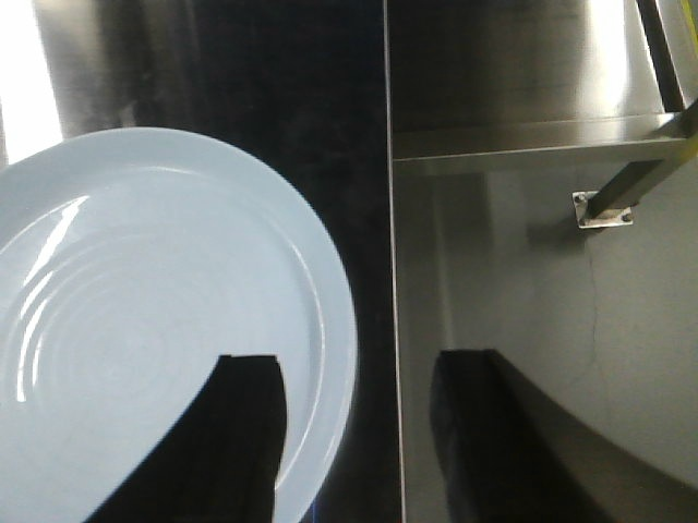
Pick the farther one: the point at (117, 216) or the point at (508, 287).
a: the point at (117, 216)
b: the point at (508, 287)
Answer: b
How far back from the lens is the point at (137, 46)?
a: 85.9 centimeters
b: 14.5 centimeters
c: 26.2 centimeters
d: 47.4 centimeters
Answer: c
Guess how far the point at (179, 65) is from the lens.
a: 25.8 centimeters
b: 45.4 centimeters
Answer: a
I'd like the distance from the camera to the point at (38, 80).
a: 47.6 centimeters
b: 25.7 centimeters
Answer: b
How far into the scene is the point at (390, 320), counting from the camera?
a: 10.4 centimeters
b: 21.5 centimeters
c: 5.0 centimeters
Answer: b
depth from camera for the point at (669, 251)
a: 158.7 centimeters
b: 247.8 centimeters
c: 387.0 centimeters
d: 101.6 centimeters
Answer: d
